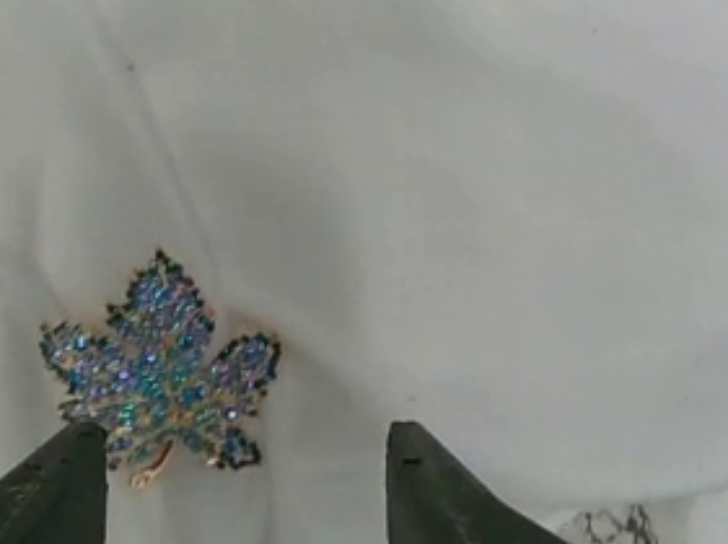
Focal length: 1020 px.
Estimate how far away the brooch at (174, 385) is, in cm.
18.4
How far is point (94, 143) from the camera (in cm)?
16.6
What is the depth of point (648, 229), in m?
0.185
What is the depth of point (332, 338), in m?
0.185
